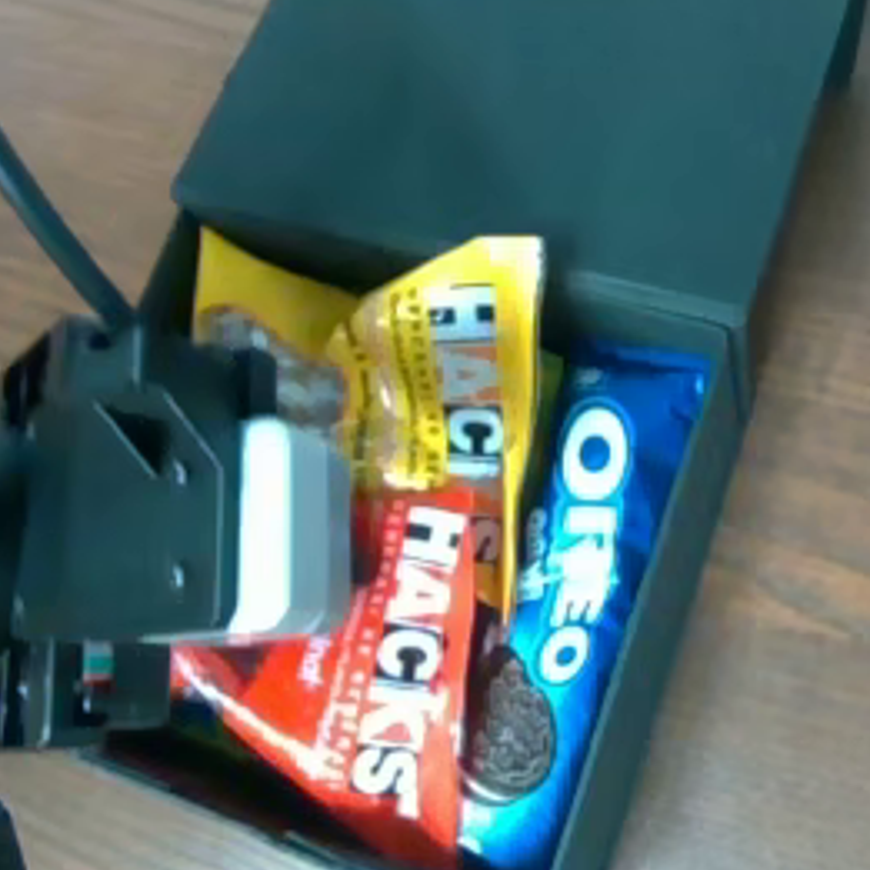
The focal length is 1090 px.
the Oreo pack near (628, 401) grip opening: 3.4 cm
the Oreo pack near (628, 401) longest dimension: 16.4 cm
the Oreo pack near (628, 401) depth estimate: 33.8 cm
